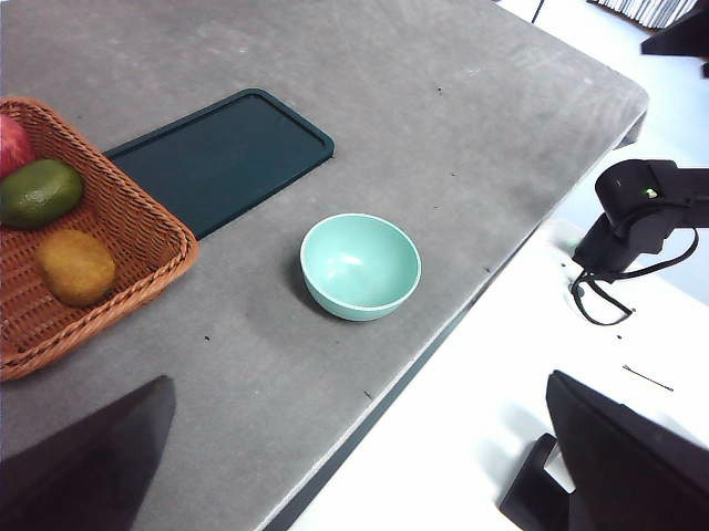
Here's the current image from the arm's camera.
**Distance from point (x=689, y=326) to the desk at (x=465, y=133)? Reply in plain English.**
Around 38.7cm.

**Measure how far point (x=569, y=289) and point (x=43, y=55) are from each other. Reply in plain English.**
The distance is about 73.9cm.

**Tell me: point (x=386, y=106) or point (x=658, y=378), which is nearer the camera? Reply in plain English.**
Point (x=658, y=378), by the look of it.

